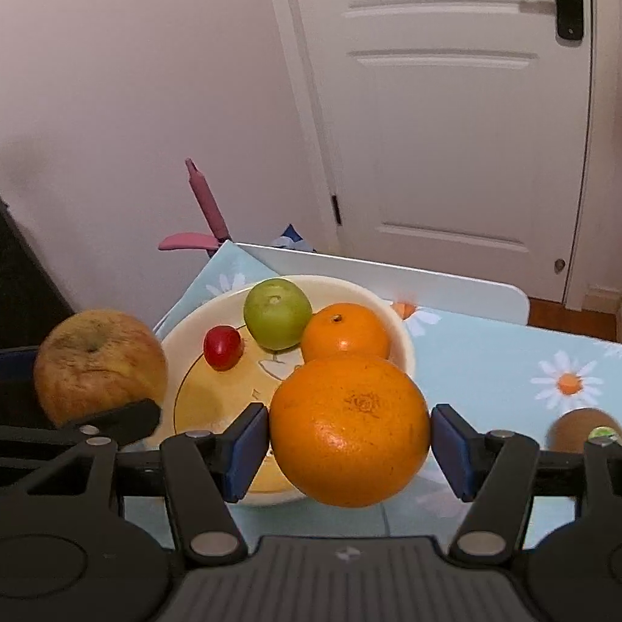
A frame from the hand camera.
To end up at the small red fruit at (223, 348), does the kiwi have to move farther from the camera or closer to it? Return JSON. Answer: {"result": "farther"}
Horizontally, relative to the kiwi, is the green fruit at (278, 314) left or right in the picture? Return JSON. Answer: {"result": "left"}
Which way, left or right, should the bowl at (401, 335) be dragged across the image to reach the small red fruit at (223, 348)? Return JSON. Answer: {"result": "left"}
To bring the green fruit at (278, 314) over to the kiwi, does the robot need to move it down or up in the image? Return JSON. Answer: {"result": "down"}
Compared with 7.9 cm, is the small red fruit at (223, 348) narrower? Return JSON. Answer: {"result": true}
